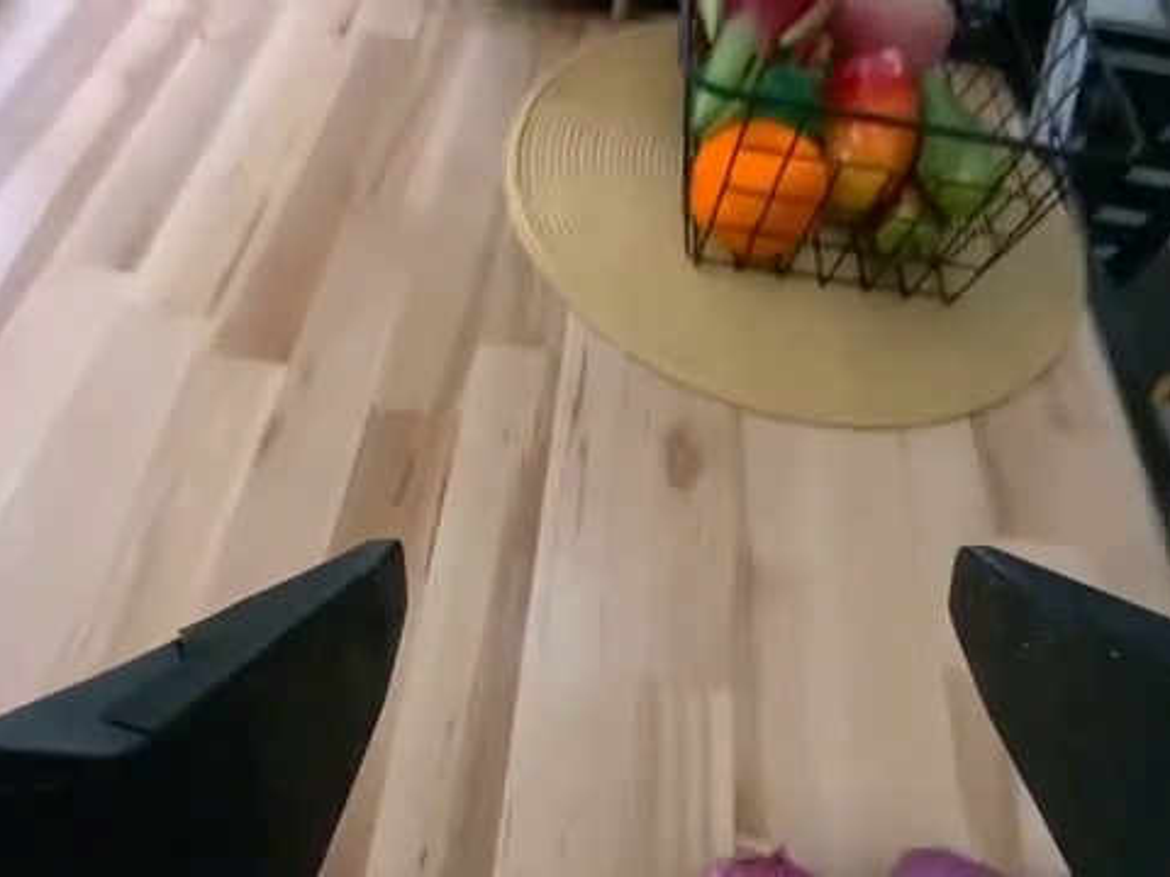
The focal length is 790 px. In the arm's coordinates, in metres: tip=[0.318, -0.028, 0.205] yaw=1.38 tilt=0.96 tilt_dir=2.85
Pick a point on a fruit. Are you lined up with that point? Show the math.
Fruit: at (756, 191)
Where the gripper would land if lowered vertically: (574, 833)
Gap right in the picture: about 0.077 m
Gap up in the picture: about 0.287 m
Picture right, in the arm's axes = (cos(yaw), sin(yaw)) = (cos(1.38), sin(1.38)) = (0.190, 0.982)
Picture up, in the arm's axes = (-sin(yaw), cos(yaw)) = (-0.982, 0.190)
Move = gap right * picture right + gap up * picture up = 0.077 * (0.190, 0.982) + 0.287 * (-0.982, 0.190) = (-0.267, 0.130) m
Target = tip + move = (0.318, -0.028) + (-0.267, 0.130) = (0.051, 0.102) m
Length of the move = sqrt((-0.267)^2 + 0.130^2) = 0.297 m
Lined up (within 0.02 m)? 0.297 >= 0.02, so no
